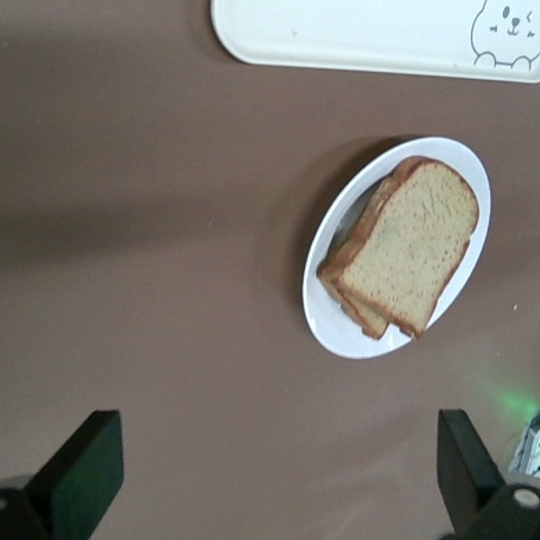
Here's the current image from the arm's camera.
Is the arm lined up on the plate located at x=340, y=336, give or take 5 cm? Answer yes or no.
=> No.
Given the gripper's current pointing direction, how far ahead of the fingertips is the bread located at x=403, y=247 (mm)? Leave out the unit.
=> 288
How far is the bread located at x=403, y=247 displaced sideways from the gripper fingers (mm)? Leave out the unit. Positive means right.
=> 84
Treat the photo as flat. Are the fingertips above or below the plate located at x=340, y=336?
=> Below.
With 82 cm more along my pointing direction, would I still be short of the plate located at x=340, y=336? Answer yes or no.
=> No.
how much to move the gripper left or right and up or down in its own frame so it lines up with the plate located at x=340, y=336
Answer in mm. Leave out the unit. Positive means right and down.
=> [33, 77]
